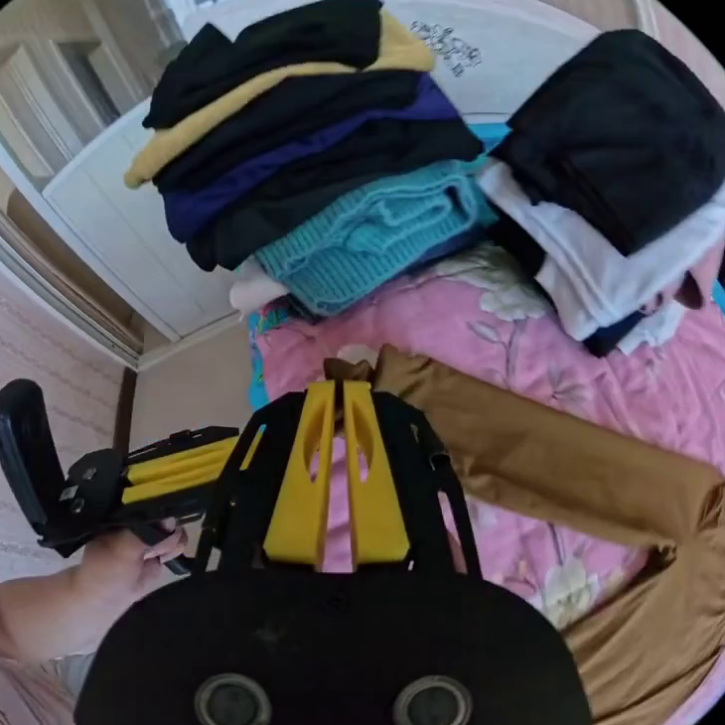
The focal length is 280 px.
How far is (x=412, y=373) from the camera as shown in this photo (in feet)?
0.879

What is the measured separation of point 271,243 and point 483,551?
35.0 cm

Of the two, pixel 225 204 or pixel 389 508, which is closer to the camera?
pixel 389 508

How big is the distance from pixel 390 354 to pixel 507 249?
0.213 meters

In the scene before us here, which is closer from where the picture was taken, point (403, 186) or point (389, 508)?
point (389, 508)

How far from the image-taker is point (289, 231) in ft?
0.869

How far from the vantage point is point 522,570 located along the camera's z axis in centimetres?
16.7

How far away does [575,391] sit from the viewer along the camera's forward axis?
227mm

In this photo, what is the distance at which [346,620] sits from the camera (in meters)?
0.037

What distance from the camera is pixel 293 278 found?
11.51 inches

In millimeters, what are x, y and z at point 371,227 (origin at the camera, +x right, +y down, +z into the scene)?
(11, -138, 269)

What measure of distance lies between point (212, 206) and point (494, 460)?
36.6cm

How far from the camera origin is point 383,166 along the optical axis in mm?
234

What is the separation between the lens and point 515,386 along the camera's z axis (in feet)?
0.796

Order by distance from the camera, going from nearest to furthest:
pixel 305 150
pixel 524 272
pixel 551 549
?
pixel 551 549
pixel 305 150
pixel 524 272

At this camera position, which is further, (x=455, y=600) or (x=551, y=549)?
(x=551, y=549)

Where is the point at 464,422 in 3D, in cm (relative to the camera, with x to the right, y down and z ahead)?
(9.2, 5.2, 23.8)

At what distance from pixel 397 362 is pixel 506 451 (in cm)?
13.1

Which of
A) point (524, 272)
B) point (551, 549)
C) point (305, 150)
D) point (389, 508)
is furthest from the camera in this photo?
point (524, 272)

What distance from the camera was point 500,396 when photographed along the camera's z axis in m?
0.241

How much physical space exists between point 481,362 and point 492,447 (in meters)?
0.082

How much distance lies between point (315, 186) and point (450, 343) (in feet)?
0.677

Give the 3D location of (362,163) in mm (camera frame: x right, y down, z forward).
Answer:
(4, -193, 234)
